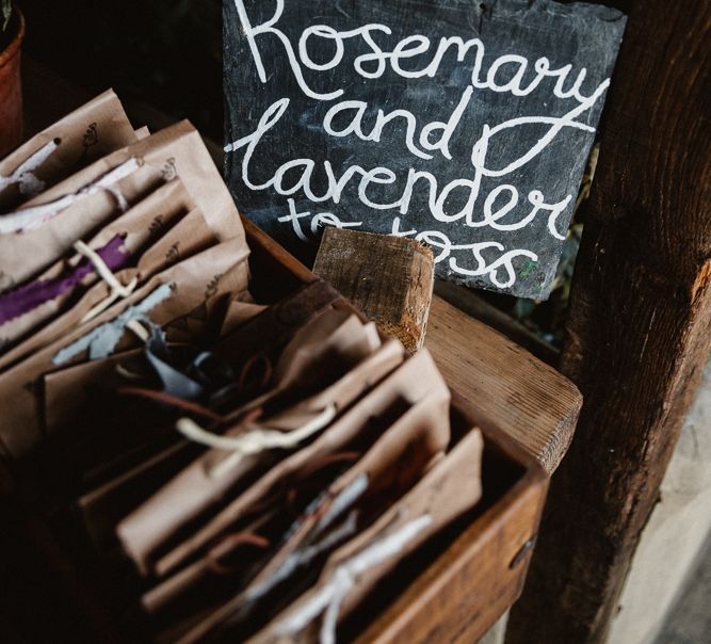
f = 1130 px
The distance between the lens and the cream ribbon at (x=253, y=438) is 425 mm.
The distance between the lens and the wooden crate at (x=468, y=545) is 455 mm.
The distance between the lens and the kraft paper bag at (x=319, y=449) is 441 mm.
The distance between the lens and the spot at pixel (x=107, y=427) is 485 mm.
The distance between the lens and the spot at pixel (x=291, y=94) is 637 mm.
